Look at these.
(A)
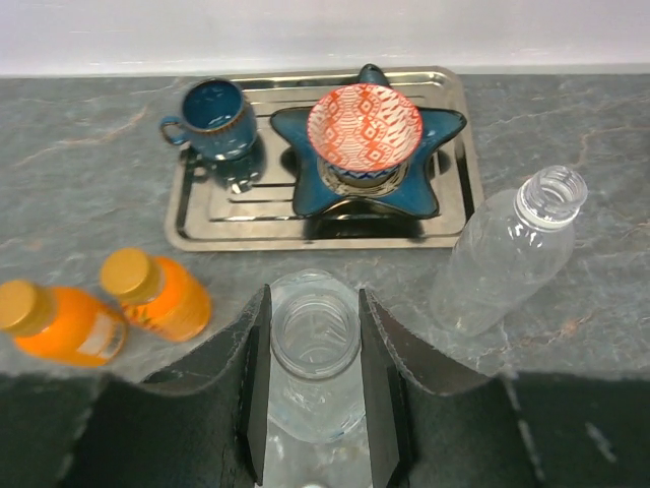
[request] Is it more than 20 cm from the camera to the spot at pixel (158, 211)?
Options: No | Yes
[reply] Yes
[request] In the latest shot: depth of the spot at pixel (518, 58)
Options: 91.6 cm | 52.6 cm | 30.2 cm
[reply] 52.6 cm
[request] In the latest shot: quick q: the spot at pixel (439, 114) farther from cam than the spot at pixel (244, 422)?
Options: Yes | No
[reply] Yes
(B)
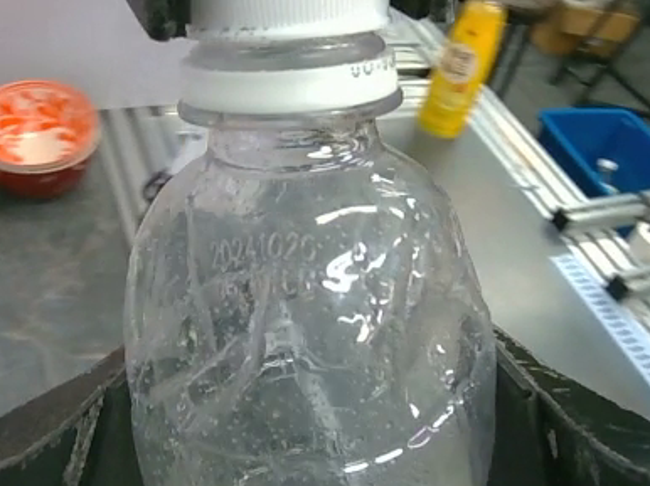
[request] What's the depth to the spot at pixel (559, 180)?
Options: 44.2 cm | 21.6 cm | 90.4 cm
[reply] 90.4 cm
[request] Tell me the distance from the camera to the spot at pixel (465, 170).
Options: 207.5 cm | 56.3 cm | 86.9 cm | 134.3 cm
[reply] 86.9 cm
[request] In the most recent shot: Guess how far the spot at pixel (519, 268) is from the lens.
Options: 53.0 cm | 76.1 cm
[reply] 76.1 cm
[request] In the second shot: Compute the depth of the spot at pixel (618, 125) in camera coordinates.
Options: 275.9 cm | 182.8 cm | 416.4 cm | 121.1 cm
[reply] 182.8 cm
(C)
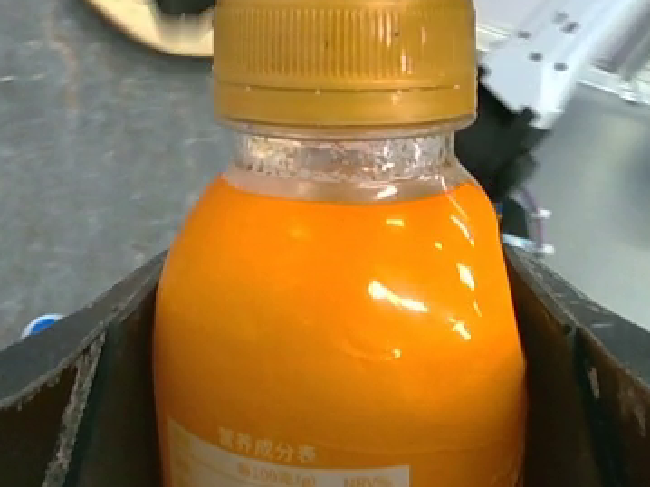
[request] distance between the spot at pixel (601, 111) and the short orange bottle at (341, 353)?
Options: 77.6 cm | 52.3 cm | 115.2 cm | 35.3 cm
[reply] 77.6 cm
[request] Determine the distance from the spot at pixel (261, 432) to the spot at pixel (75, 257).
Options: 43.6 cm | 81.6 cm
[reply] 43.6 cm
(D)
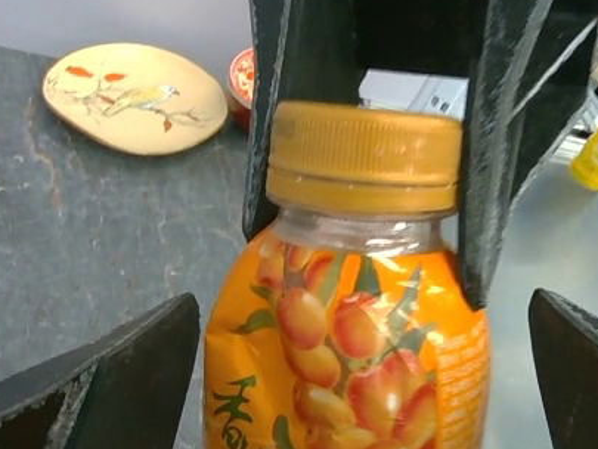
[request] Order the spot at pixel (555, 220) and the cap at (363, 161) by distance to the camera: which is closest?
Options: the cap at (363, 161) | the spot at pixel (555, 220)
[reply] the cap at (363, 161)
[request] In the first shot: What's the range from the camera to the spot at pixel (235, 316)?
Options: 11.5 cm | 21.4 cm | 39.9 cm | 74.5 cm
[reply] 39.9 cm
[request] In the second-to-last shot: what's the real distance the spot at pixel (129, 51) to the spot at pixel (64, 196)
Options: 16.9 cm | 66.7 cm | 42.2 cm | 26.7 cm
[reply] 16.9 cm
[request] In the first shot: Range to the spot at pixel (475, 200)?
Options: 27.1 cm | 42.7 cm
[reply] 42.7 cm
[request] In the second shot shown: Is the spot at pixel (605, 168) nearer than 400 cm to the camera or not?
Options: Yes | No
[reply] Yes
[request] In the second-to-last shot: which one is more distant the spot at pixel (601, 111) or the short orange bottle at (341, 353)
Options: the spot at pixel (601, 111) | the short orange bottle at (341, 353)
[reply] the spot at pixel (601, 111)
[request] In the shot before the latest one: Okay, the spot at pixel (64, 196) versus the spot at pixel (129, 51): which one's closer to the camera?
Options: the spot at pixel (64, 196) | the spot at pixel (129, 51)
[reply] the spot at pixel (64, 196)
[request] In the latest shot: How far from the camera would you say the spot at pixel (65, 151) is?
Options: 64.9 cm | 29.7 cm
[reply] 64.9 cm
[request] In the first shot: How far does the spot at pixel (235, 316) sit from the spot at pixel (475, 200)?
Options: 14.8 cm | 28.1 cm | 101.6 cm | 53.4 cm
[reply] 28.1 cm
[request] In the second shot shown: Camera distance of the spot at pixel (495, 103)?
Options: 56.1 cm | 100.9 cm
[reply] 100.9 cm
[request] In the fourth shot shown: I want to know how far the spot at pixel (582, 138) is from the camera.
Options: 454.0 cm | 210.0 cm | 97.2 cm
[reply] 97.2 cm
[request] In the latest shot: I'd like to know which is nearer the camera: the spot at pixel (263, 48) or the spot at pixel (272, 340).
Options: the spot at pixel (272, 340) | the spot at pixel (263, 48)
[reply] the spot at pixel (272, 340)
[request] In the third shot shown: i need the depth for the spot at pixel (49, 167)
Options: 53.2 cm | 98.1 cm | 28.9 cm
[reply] 53.2 cm
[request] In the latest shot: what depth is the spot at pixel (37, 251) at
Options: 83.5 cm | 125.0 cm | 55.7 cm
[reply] 55.7 cm
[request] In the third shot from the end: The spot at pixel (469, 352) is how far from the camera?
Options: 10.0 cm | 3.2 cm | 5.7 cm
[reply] 10.0 cm
